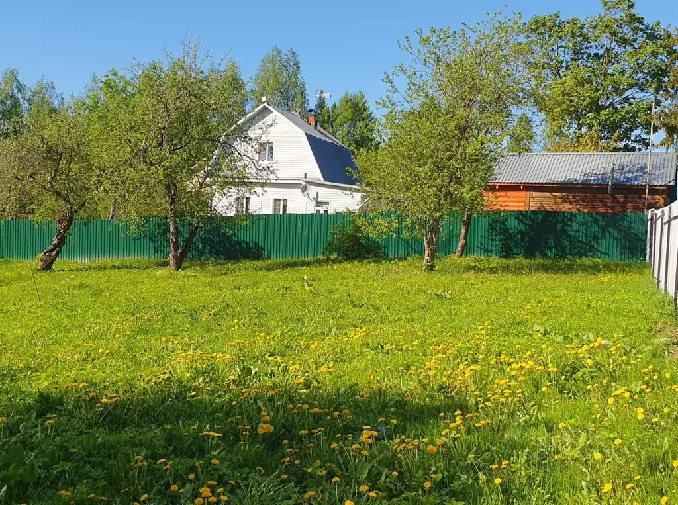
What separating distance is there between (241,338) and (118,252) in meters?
19.0

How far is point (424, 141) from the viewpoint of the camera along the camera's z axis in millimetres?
16328

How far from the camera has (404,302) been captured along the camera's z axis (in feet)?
34.5

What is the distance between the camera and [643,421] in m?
4.07

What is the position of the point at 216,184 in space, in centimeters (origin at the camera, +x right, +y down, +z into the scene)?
(-363, -199, 1788)

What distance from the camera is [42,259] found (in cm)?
1984

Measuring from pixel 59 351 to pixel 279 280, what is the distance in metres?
8.26

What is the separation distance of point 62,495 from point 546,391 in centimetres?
360

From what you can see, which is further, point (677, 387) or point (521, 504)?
point (677, 387)

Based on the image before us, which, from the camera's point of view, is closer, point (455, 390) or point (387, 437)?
point (387, 437)

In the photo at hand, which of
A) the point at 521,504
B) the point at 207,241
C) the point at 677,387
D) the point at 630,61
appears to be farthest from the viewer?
the point at 630,61

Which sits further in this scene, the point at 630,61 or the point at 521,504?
the point at 630,61

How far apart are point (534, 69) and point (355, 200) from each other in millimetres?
11279

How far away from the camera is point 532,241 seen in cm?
2125

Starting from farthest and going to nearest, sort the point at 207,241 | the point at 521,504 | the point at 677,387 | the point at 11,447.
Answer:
the point at 207,241, the point at 677,387, the point at 11,447, the point at 521,504

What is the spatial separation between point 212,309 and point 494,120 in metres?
10.4

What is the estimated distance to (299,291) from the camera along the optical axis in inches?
489

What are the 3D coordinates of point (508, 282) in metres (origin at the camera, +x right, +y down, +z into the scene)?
(3.84, 0.69, 13.67)

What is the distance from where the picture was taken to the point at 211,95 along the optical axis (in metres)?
17.4

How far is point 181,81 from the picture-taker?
17156 mm

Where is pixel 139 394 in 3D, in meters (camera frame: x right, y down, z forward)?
(-1.65, 1.17, 5.00)

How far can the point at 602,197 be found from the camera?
88.7ft

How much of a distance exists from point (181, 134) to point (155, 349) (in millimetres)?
11723
